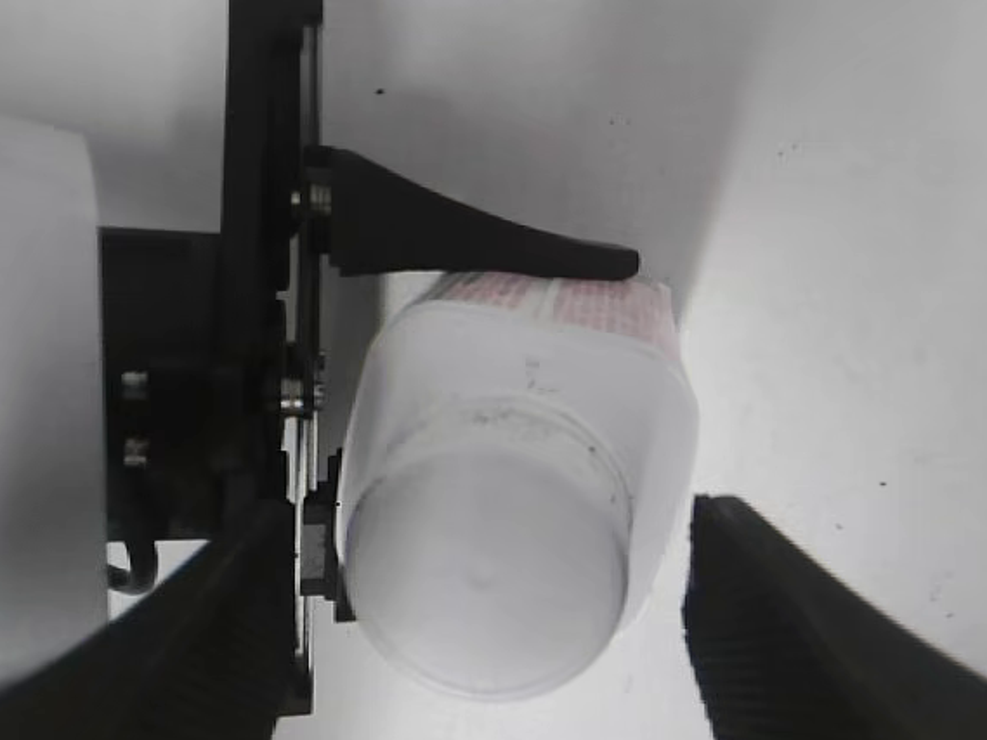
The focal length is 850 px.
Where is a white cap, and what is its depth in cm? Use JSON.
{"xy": [488, 541], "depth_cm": 11.4}
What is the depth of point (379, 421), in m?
0.137
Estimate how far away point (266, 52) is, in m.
0.172
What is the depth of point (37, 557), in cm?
10.3
